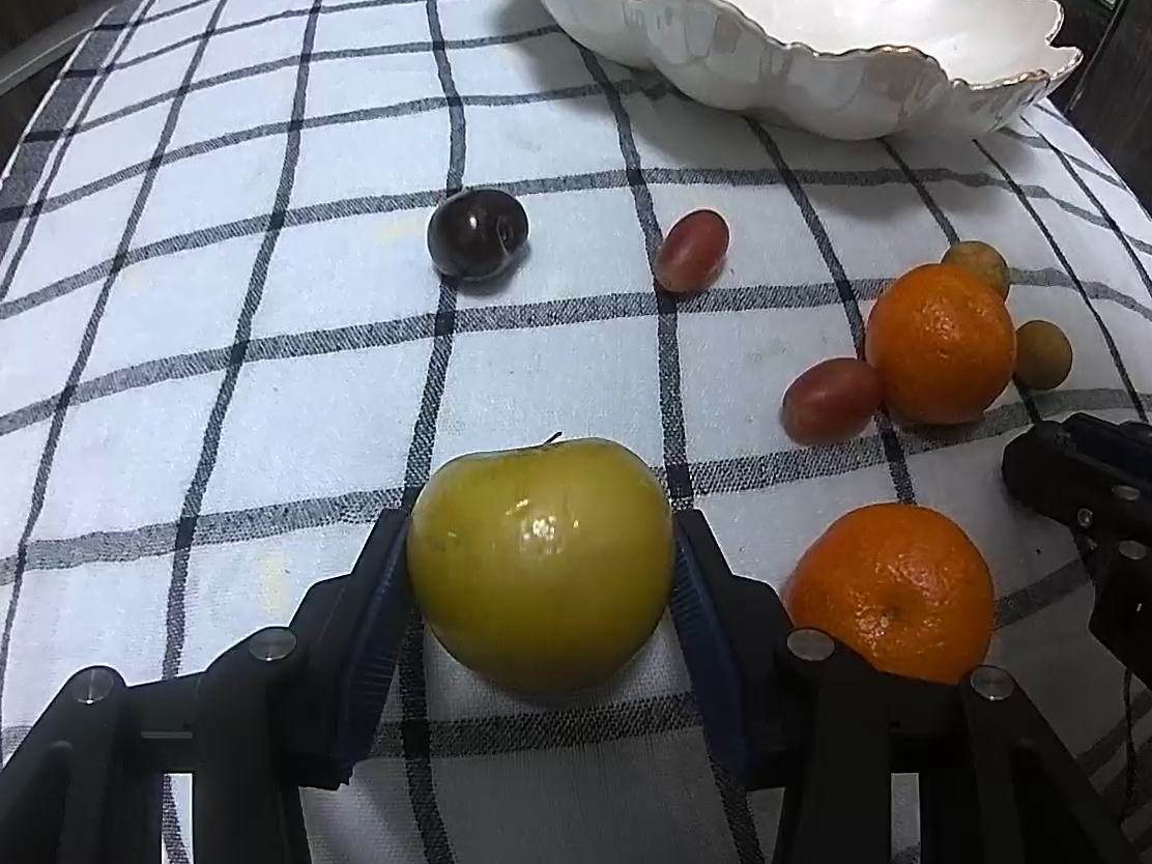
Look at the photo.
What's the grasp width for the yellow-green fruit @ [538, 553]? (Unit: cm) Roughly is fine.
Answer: Approx. 4 cm.
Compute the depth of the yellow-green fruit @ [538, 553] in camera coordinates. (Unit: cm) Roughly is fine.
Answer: Approx. 9 cm.
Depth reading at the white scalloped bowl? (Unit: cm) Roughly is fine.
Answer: Approx. 29 cm.
